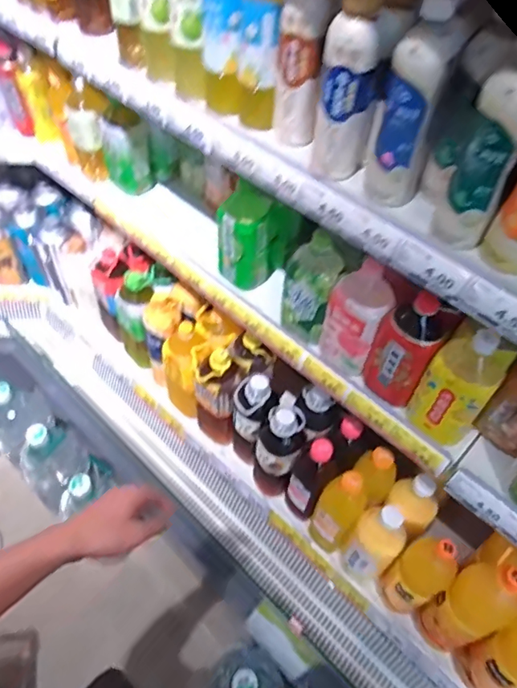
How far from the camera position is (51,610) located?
1.42 metres

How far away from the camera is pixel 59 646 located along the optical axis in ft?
4.53

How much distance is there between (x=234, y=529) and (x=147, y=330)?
1.752ft

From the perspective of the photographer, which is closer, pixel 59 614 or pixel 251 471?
pixel 251 471

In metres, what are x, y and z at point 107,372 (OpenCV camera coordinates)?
(-0.445, 0.084, 1.489)

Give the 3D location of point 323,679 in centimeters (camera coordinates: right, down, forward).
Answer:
(17.8, 92.8, 139.1)

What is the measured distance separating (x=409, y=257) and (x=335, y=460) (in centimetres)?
54.0

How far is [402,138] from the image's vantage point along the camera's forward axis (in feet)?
1.86

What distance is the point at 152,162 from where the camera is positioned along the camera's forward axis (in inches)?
46.14

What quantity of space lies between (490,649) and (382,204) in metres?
0.78

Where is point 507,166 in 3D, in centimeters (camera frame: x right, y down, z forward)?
(24.8, -17.7, 50.0)

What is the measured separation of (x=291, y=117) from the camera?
689mm

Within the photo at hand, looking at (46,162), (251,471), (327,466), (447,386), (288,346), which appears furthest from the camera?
(46,162)

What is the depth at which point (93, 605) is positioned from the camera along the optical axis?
144.3 centimetres

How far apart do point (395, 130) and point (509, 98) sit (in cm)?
13.8

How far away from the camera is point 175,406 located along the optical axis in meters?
1.33

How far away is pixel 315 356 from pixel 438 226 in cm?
37.6

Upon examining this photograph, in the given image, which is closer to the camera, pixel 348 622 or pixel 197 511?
pixel 348 622

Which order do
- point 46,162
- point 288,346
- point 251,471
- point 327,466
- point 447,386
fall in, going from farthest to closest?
point 46,162 > point 251,471 > point 327,466 > point 288,346 > point 447,386

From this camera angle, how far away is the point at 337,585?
110.6cm

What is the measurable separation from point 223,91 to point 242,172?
0.12 meters

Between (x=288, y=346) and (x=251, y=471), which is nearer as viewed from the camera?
(x=288, y=346)

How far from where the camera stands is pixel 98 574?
1483 millimetres
